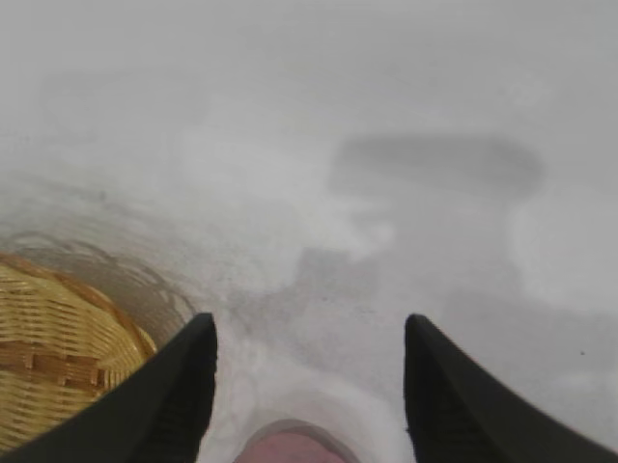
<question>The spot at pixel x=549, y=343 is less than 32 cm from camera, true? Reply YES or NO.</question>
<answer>YES</answer>
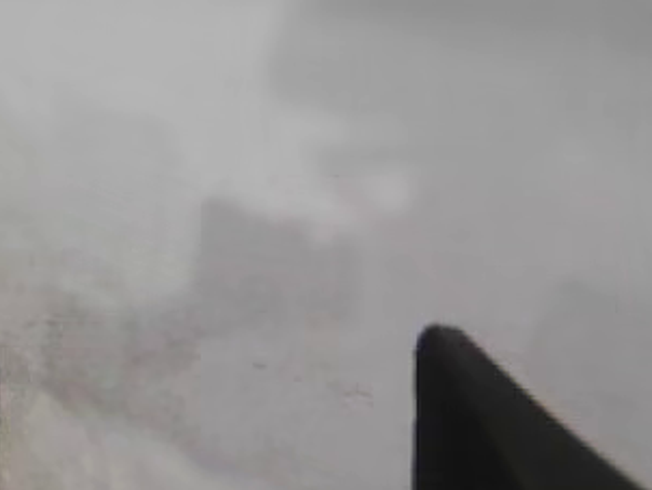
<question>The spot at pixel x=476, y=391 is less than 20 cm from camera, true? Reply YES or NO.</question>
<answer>YES</answer>
